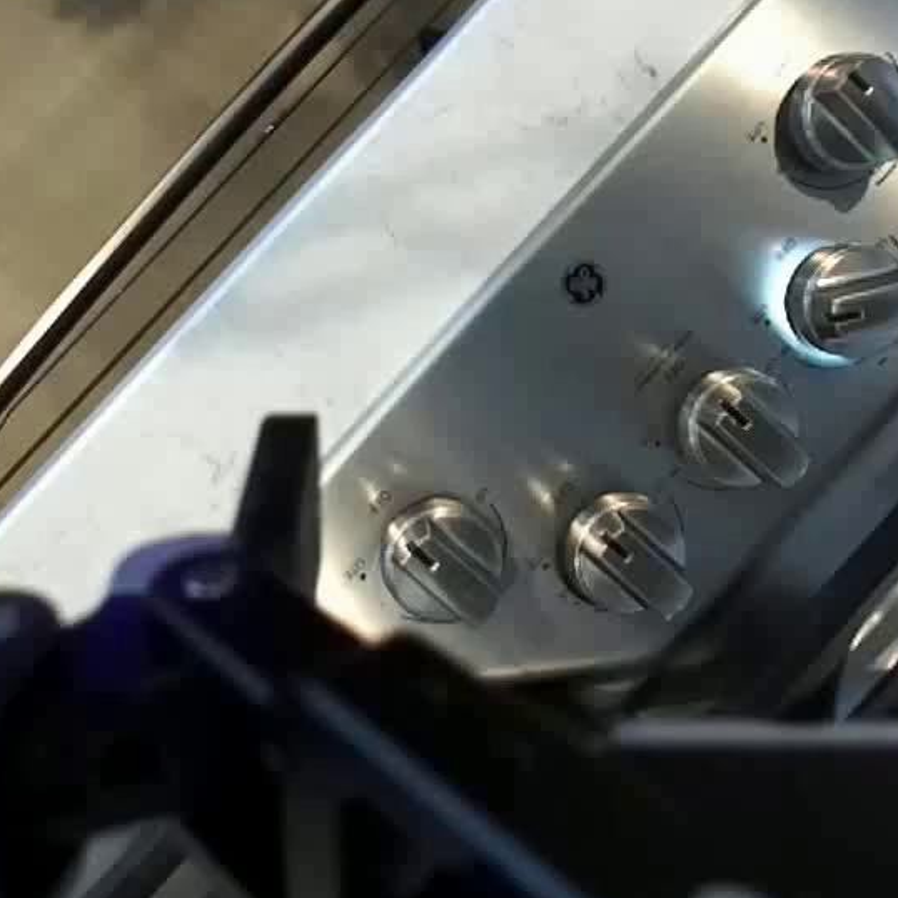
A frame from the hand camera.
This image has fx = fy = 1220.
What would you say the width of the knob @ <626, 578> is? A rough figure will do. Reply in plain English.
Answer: Maybe 4 cm.
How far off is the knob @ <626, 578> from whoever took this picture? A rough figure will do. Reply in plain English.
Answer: I'd say 44 cm.
